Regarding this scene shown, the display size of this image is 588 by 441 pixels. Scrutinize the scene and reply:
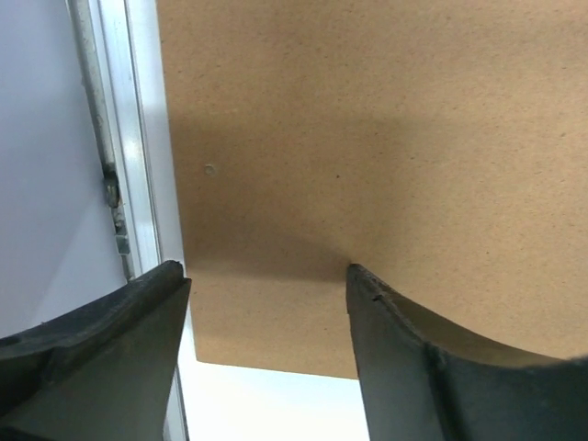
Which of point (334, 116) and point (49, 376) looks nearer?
point (49, 376)

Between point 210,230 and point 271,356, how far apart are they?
6.9cm

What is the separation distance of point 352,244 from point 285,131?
4.9cm

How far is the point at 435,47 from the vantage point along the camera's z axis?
113 mm

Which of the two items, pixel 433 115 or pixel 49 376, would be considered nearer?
pixel 49 376

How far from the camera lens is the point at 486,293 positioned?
153 millimetres

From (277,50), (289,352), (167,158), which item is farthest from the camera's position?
(289,352)

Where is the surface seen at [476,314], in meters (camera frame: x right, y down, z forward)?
(0.072, 0.037, 0.159)

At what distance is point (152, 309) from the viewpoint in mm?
107

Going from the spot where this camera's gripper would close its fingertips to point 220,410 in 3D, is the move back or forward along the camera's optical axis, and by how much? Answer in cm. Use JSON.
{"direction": "forward", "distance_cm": 5.7}

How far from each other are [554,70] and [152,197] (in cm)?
13.7

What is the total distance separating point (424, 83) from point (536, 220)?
6.2 centimetres

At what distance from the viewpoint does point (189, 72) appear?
0.122 meters

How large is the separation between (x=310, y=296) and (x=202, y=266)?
0.045m

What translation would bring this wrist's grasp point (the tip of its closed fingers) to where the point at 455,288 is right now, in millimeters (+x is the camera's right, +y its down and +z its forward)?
(73, 7, 4)

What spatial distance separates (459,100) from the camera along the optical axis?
0.120 m

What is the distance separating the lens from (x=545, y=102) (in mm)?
118

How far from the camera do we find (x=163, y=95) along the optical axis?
0.128 m

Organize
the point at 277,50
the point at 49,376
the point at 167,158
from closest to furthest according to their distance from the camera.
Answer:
the point at 49,376 < the point at 277,50 < the point at 167,158

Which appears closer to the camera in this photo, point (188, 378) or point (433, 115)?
point (433, 115)

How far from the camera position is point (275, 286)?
0.525 feet

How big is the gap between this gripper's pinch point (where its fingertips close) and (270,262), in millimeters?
7

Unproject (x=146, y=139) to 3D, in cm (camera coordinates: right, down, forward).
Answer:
(-5.2, -2.9, 13.9)

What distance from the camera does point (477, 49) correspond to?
113 mm

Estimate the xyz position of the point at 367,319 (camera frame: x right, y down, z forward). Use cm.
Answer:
(2.0, 2.7, 10.9)

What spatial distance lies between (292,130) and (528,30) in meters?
0.070

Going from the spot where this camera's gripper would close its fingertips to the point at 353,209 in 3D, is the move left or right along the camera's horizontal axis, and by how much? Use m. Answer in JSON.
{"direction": "right", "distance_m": 0.032}
